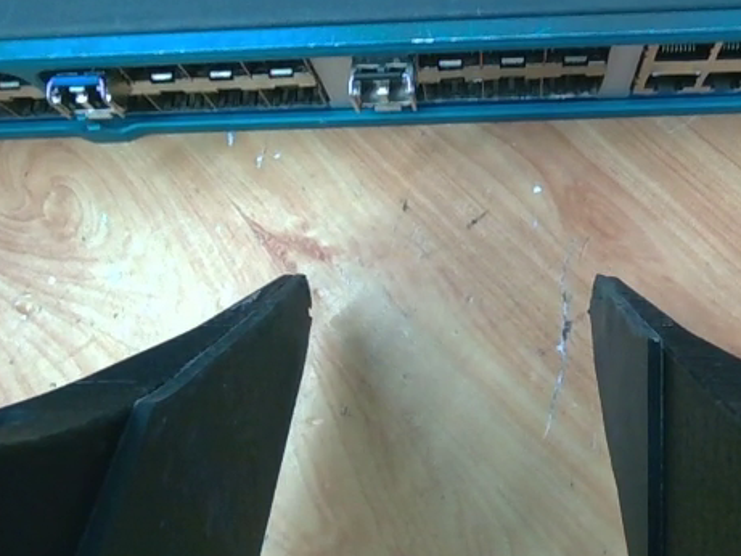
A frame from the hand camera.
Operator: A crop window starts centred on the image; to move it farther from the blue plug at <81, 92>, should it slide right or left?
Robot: right
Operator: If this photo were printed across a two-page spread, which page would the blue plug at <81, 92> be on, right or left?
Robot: left
